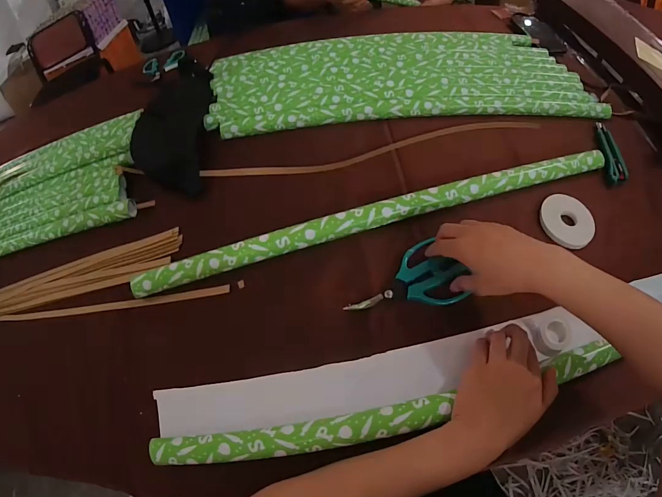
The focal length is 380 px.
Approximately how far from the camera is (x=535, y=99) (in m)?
0.543

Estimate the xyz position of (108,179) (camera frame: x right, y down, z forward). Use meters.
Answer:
(-0.374, -0.119, 0.551)

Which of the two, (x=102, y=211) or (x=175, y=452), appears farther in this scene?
(x=102, y=211)

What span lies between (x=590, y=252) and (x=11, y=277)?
2.867ft

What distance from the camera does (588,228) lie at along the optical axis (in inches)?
16.67

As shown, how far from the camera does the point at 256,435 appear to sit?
0.326 meters

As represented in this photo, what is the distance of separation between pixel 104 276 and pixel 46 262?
14.6 centimetres

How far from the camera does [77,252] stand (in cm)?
49.0

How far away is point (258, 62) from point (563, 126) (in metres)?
0.581

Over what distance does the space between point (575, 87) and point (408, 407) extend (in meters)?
0.652

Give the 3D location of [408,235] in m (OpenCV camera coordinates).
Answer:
(0.094, -0.016, 0.455)

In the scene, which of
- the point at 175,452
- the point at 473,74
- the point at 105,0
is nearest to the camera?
the point at 175,452

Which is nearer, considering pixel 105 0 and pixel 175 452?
pixel 175 452

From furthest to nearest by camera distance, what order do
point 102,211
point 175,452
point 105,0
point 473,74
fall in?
point 105,0 > point 473,74 > point 102,211 > point 175,452

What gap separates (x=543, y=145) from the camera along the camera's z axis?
1.681 feet

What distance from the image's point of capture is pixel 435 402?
32.5cm

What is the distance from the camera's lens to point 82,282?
448 mm

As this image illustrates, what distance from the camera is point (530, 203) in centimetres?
45.7

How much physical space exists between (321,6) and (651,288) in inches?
35.92

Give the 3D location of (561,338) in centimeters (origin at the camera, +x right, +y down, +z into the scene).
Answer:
(25.8, 9.9, 36.0)

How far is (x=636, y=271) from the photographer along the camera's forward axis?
1.222 ft

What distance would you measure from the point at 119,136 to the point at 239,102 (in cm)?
22.0

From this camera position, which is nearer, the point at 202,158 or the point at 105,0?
the point at 202,158
